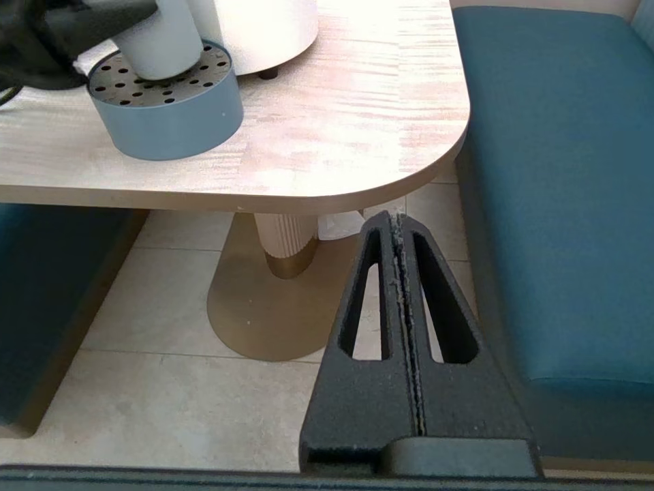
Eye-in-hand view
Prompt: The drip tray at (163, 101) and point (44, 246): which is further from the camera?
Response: Point (44, 246).

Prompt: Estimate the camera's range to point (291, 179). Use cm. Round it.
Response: About 36 centimetres.

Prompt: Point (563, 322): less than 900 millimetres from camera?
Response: Yes.

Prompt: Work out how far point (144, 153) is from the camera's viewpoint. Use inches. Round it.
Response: About 14 inches.

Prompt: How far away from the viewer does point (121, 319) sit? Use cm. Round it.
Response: About 114 centimetres.

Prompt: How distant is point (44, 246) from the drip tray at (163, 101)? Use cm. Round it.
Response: About 74 centimetres.

